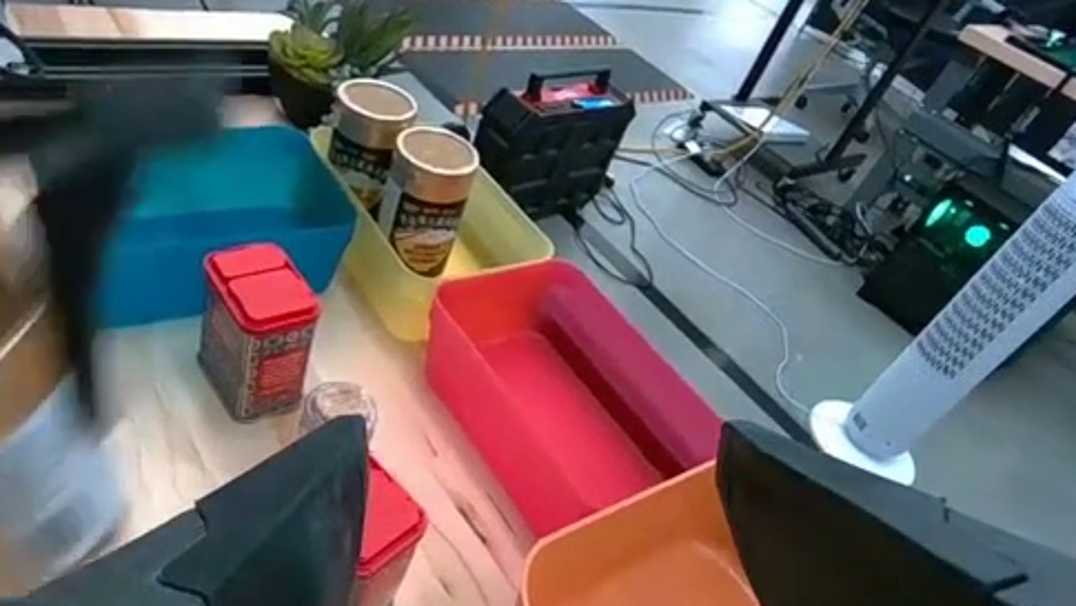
Would a ruler show the red lid near (273, 300) as wider than 19 millimetres?

yep

Compare the red tray near (589, 422) with the red lid near (273, 300): which one is closer to the camera? Answer in a sentence.

The red lid is closer to the camera.

How far do you reckon the red lid near (273, 300) is from the red tray near (589, 422) in millimetres? Roughly is fine. Tell me briefly.

Somewhere around 233 millimetres.

